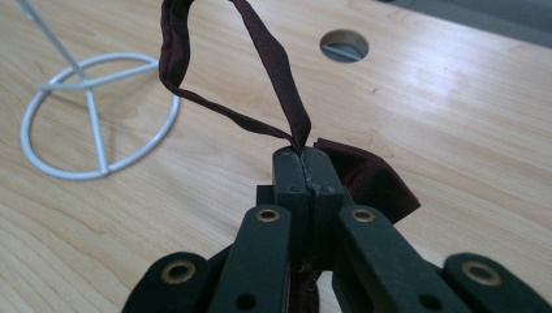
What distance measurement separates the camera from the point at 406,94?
251 mm

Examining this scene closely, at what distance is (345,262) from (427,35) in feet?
0.967

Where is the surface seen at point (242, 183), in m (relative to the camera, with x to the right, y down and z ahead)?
(-0.025, 0.021, 0.216)

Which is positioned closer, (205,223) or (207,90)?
(205,223)

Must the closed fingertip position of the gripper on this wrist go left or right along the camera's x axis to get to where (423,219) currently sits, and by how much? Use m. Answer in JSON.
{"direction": "right", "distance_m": 0.096}

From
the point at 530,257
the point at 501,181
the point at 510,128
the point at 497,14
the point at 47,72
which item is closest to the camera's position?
the point at 530,257

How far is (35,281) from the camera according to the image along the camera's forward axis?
0.188 metres

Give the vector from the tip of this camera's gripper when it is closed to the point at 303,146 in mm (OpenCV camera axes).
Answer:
(3, -11, 9)

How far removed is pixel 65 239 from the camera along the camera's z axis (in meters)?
0.200

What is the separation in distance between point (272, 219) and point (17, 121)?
293mm

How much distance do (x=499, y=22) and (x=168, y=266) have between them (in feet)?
5.600

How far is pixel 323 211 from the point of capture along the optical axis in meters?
0.080

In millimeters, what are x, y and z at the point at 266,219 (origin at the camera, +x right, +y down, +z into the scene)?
(-2, 16, 71)

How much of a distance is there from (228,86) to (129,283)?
0.175 meters

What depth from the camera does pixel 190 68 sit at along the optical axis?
10.79 inches

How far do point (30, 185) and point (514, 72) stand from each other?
426 mm

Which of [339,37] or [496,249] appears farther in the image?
[339,37]

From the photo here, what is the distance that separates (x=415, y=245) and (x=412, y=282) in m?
0.162

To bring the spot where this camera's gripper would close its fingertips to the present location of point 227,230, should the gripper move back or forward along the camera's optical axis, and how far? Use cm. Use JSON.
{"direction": "forward", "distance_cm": 8.7}

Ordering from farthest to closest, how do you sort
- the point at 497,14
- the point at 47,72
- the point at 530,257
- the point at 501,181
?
the point at 497,14 → the point at 47,72 → the point at 501,181 → the point at 530,257

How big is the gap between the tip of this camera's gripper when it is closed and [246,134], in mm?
130

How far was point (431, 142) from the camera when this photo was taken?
22.8cm

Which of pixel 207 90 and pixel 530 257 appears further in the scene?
pixel 207 90

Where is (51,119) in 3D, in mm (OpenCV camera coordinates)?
(-199, -33, 249)

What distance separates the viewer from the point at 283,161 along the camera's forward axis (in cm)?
10.3

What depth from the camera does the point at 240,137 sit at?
0.235 metres

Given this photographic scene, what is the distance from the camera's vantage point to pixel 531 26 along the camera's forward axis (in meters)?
1.249
